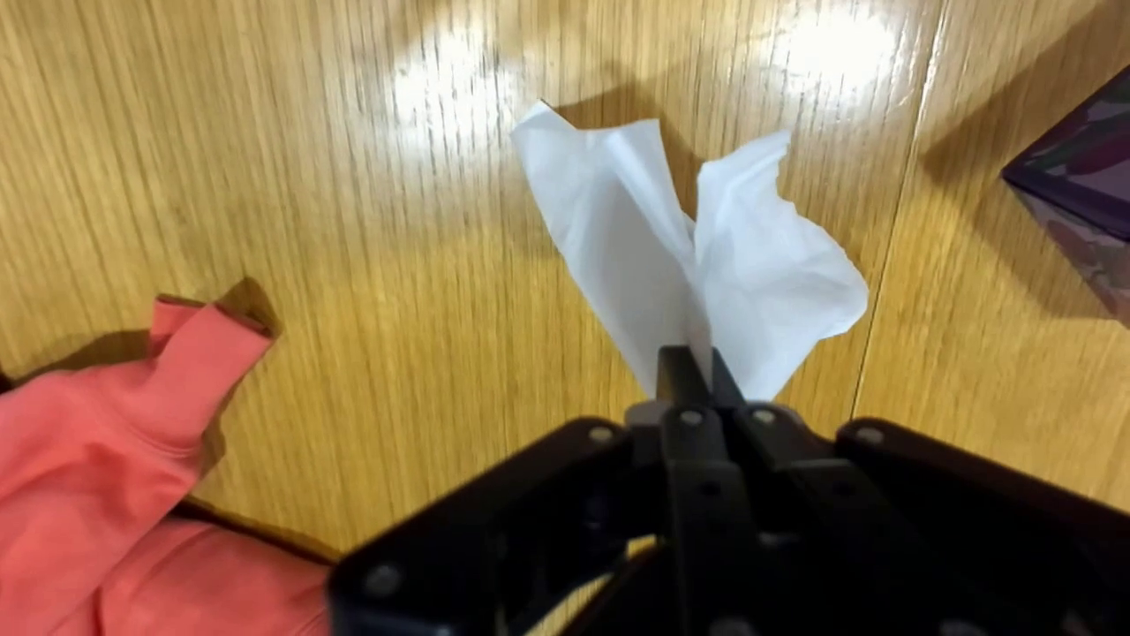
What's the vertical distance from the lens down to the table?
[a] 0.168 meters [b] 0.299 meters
[b] 0.299 meters
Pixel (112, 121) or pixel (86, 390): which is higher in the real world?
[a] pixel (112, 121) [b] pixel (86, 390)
[b] pixel (86, 390)
